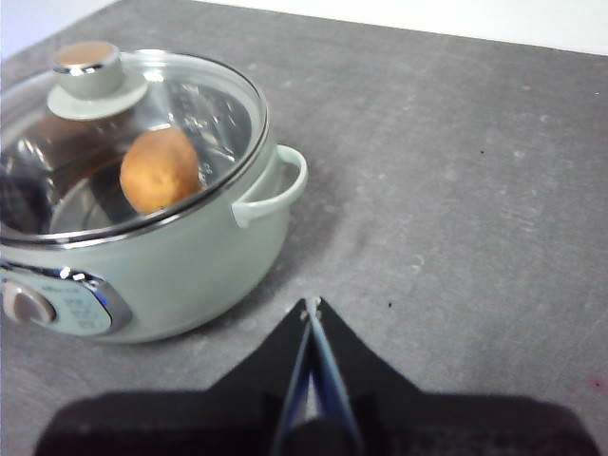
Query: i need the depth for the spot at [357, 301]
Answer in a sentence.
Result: The estimated depth of the spot at [357, 301] from the camera is 37.5 centimeters.
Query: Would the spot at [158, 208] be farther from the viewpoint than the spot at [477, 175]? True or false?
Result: False.
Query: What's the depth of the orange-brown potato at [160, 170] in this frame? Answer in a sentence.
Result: The range from the camera to the orange-brown potato at [160, 170] is 35.6 centimeters.
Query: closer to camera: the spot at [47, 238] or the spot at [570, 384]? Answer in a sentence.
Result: Comparing the spot at [47, 238] and the spot at [570, 384], the smaller distance from the camera belongs to the spot at [47, 238].
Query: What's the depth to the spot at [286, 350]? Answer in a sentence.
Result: From the viewpoint of this photo, the spot at [286, 350] is 9.5 centimeters away.
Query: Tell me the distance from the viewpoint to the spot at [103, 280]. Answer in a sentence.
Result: The depth at the spot at [103, 280] is 27.9 centimeters.
